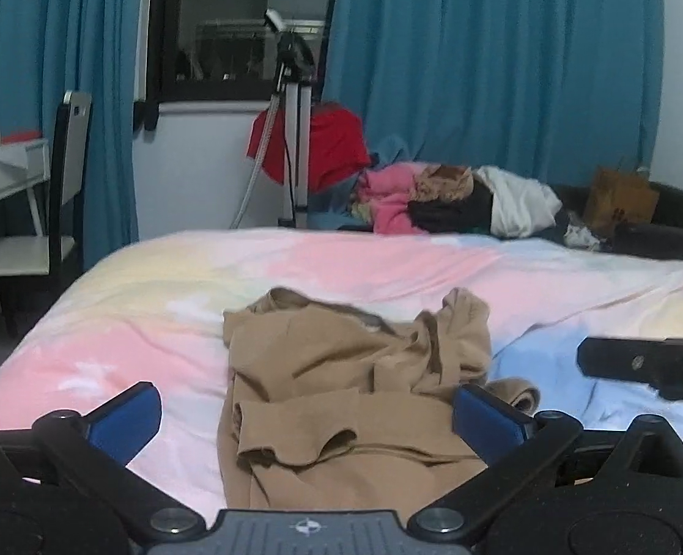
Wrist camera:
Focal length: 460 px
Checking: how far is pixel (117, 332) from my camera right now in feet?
1.4
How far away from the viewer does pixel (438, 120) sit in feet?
5.6
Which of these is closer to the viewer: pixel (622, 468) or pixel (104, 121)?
pixel (622, 468)
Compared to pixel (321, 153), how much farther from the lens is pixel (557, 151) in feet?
1.2
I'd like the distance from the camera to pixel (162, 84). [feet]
5.5
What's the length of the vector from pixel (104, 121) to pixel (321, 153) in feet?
2.8
